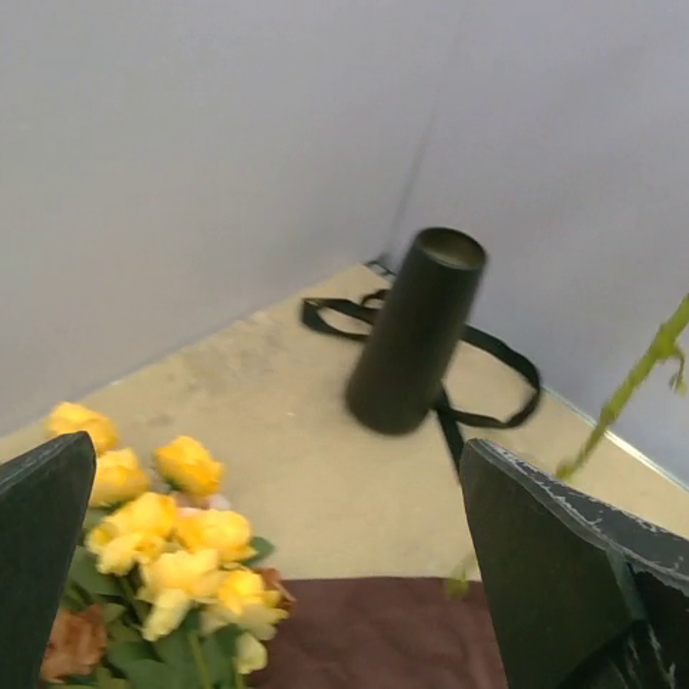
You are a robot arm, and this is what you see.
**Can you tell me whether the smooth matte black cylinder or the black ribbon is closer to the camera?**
the smooth matte black cylinder

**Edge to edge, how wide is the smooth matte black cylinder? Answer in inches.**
3.1 inches

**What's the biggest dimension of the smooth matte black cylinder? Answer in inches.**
8.8 inches

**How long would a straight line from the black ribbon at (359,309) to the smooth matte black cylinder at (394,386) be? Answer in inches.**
8.1 inches

